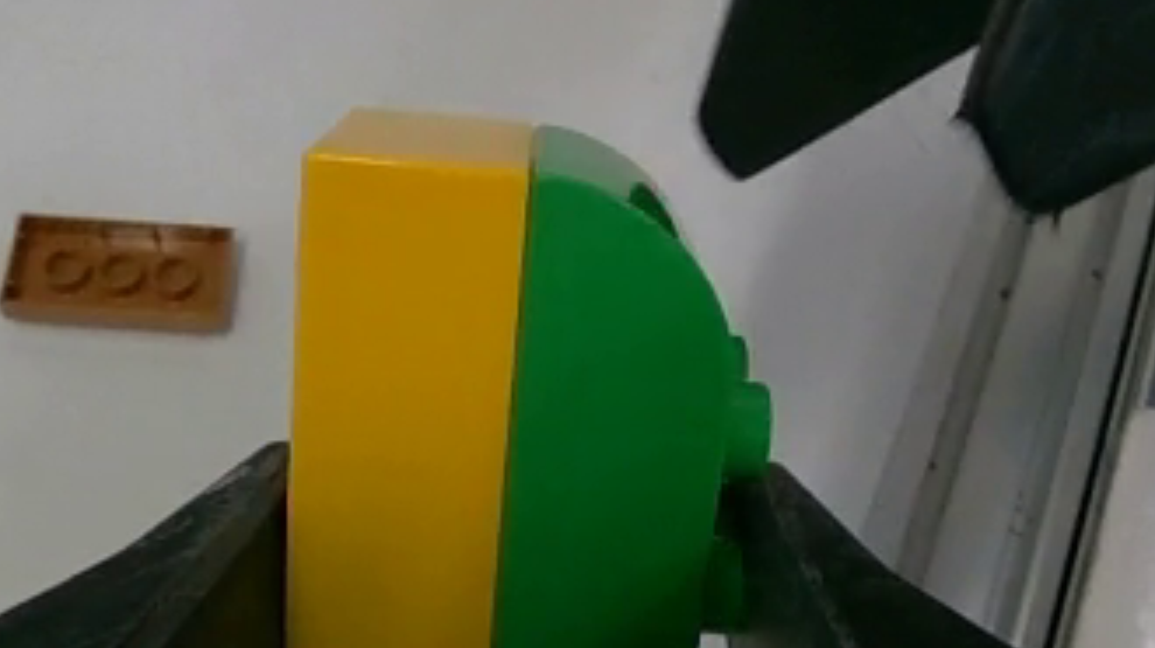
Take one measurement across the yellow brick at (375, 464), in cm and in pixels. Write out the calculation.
Real span ≈ 1.9 cm
Endpoints: (291, 458), (500, 473)
Apparent span = √((500 − 291)² + (473 − 458)²) = 210 px
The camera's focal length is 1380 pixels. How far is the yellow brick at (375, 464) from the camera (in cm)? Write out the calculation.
Depth = focal length × real span / apparent span = 1380 × 1.9 / 210 = 12.5 cm
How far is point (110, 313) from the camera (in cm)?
39.9
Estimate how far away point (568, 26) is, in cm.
48.0
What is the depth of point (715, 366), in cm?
11.9
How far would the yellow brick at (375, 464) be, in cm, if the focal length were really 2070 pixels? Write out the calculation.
Depth = focal length × real span / apparent span = 2070 × 1.9 / 210 = 18.7 cm
